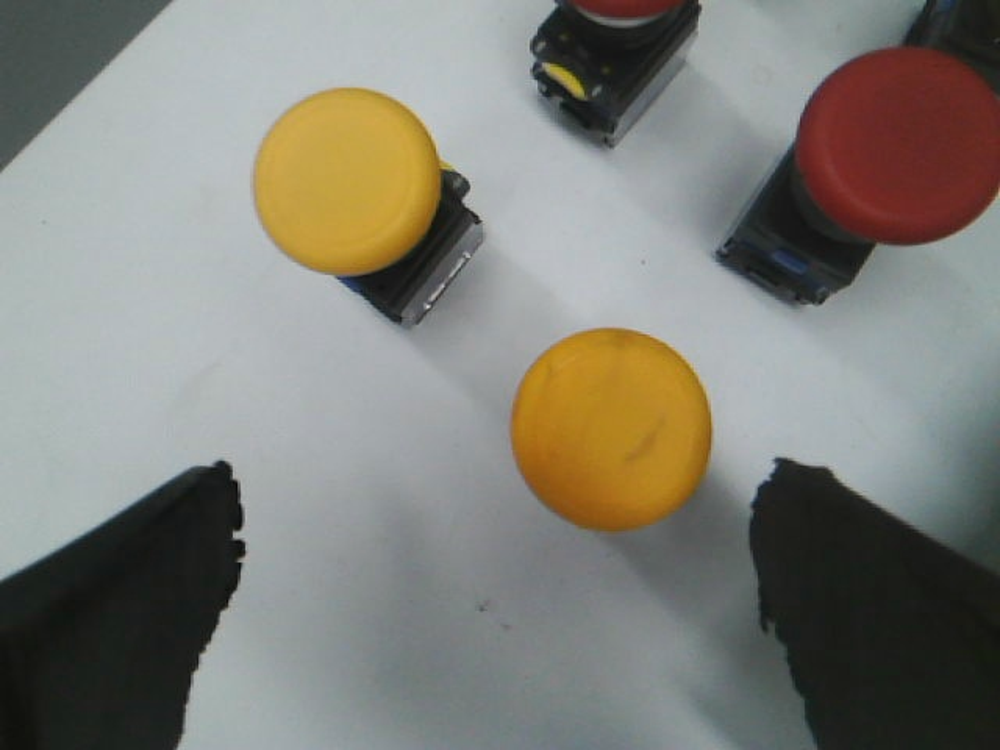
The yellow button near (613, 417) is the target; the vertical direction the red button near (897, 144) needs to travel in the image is down.
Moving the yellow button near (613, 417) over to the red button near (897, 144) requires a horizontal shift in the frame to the right.
